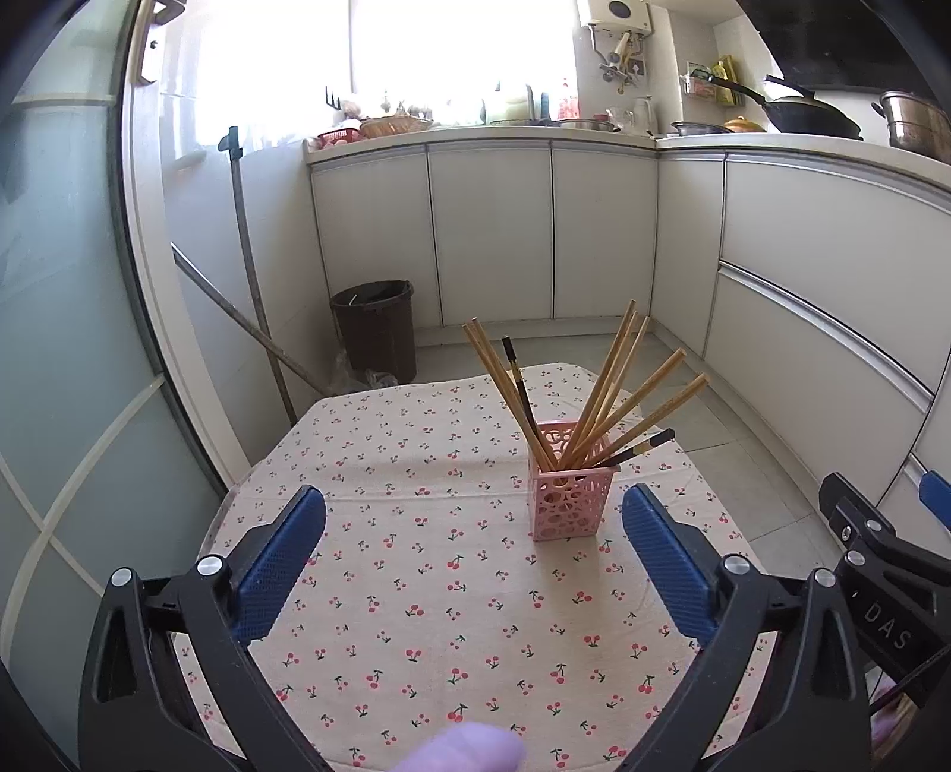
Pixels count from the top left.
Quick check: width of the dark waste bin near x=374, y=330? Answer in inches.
about 9 in
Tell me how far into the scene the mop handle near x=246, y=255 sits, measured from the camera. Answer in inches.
about 22 in
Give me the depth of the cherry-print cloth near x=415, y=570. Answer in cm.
about 32 cm
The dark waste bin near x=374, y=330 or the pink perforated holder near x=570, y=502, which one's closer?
the pink perforated holder
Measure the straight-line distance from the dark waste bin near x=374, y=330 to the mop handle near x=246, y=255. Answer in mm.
about 473 mm
